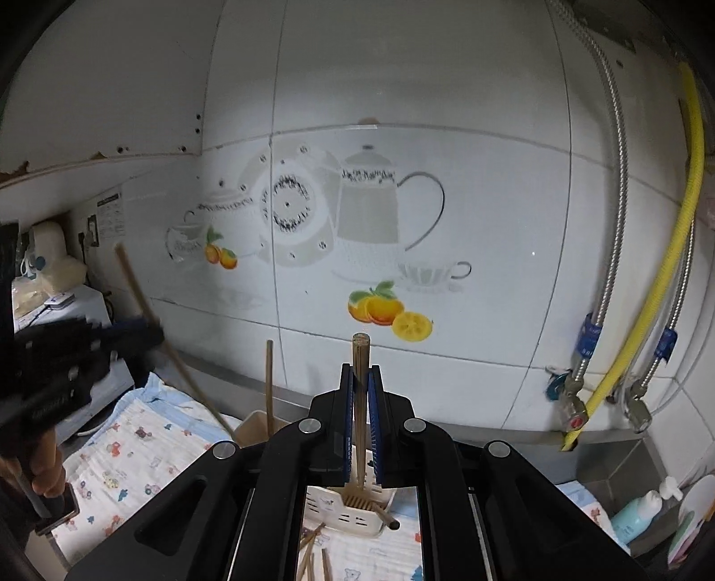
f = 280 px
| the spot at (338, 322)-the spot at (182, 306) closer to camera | the spot at (338, 322) |
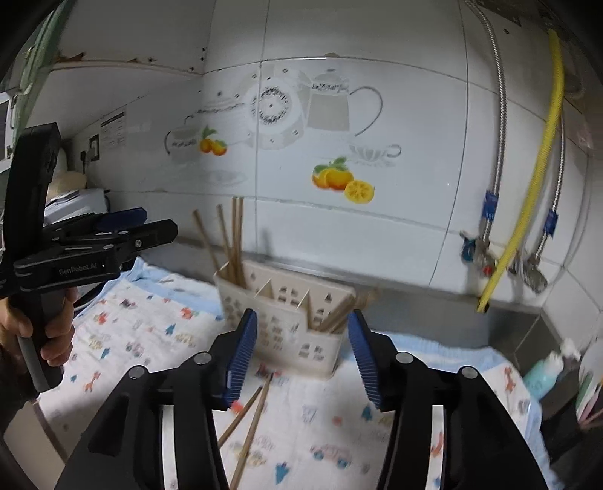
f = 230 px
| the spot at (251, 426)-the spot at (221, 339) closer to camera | the spot at (221, 339) |
